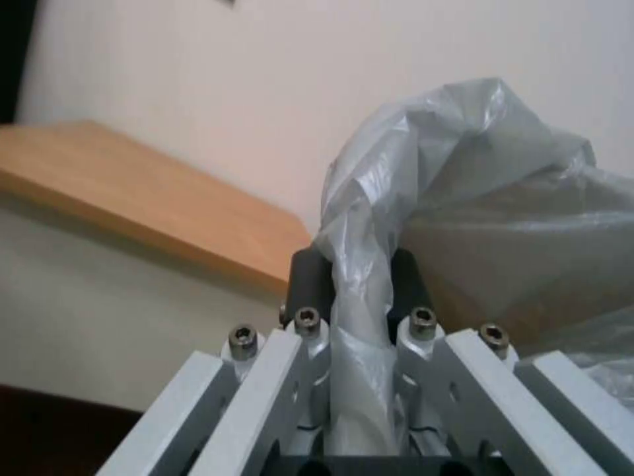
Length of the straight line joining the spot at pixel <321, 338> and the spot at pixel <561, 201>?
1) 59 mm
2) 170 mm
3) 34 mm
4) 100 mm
4
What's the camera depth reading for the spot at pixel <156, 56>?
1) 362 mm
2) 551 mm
2
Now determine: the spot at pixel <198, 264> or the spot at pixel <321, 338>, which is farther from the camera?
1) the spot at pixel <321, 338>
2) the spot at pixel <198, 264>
2
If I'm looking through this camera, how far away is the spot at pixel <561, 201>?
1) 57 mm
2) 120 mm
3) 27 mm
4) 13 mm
2
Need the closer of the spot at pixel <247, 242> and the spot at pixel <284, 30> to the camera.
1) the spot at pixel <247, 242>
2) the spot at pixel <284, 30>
1
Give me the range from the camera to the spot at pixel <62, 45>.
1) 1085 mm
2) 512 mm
2
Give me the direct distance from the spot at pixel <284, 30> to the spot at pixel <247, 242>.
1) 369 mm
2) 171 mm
1
